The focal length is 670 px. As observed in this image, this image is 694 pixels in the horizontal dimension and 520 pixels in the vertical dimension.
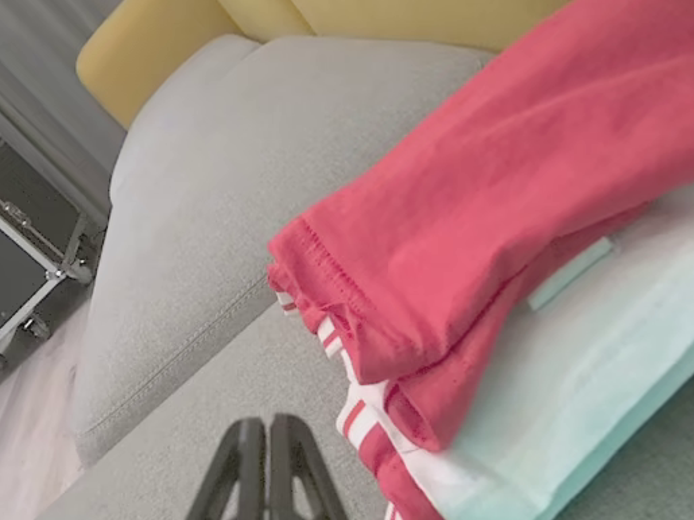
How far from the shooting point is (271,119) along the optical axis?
0.843 metres

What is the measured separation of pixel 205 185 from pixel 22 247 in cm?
195.9

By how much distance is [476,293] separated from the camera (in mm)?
180

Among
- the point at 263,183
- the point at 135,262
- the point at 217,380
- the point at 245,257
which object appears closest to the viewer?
the point at 217,380

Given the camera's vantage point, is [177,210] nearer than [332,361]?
No

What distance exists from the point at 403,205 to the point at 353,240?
0.020 meters

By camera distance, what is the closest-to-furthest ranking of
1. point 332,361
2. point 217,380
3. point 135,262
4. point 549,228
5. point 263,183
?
1. point 549,228
2. point 332,361
3. point 217,380
4. point 263,183
5. point 135,262

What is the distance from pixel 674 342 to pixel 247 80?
1.150 meters

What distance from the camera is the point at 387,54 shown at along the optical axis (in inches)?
30.25

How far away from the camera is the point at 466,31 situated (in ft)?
2.366

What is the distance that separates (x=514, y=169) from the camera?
0.701 ft

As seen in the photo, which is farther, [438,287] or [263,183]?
[263,183]

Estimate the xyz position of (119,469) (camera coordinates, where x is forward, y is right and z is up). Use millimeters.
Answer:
(369, -135, -123)

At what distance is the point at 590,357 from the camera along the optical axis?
0.572 feet

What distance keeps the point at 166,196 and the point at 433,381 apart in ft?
2.648

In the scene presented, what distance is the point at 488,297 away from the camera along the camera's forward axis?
0.181m

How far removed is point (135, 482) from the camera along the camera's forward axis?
0.337 meters

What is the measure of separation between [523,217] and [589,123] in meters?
0.041

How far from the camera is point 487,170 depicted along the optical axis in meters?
0.218

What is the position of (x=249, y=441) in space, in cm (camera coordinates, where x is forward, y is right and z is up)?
(9.3, -1.4, -2.6)

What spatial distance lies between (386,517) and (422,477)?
3.3 cm

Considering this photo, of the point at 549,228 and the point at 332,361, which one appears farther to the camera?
the point at 332,361

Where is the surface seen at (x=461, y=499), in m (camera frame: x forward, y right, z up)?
(0.174, 0.031, -0.064)
